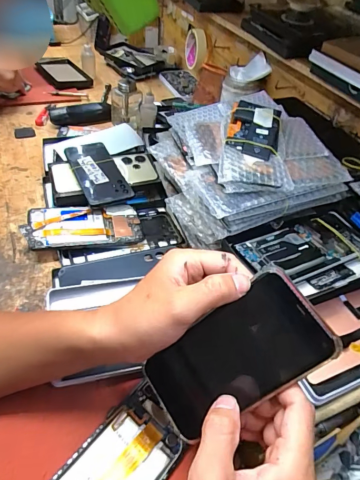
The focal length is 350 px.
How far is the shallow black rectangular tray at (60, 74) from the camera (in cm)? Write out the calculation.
Edge pixels: (36, 64), (93, 85)
True span ~ 16.5 cm
Apparent span = sqrt((93 - 36)**2 + (85 - 64)**2) = 61 px
Distance = focal length * true span / apparent span = 350 * 16.5 / 61 = 94.7 cm
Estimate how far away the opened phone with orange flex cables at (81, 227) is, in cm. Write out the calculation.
Edge pixels: (19, 230), (140, 226)
True span ~ 17.6 cm
Apparent span = sqrt((140 - 19)**2 + (230 - 226)**2) = 121 px
Distance = focal length * true span / apparent span = 350 * 17.6 / 121 = 50.9 cm
